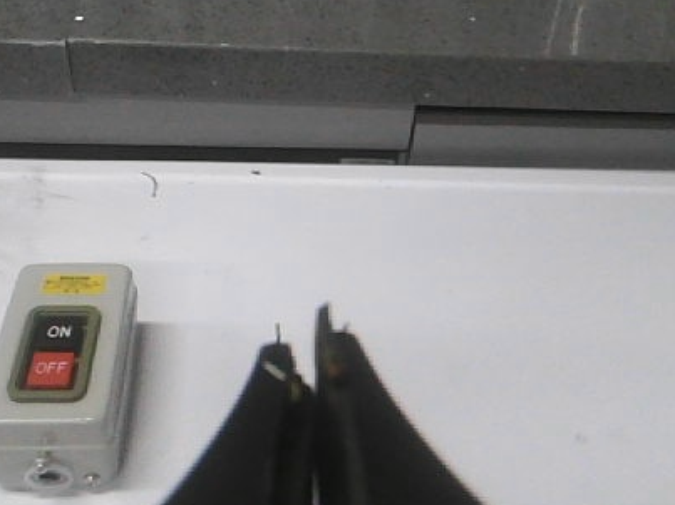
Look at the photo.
far object the spot at pixel (x=248, y=427) vs the spot at pixel (x=421, y=203):
The spot at pixel (x=421, y=203).
far object the spot at pixel (x=439, y=430) vs the spot at pixel (x=94, y=77):
The spot at pixel (x=94, y=77).
far object the spot at pixel (x=577, y=29) vs the spot at pixel (x=25, y=388):
The spot at pixel (x=577, y=29).
the spot at pixel (x=215, y=156) distance from lens:
22.6 inches.
Distance (the spot at pixel (x=215, y=156), the spot at pixel (x=94, y=77)):
4.2 inches.
Euclidean the spot at pixel (x=25, y=388)–the spot at pixel (x=248, y=427):
11.5 inches.
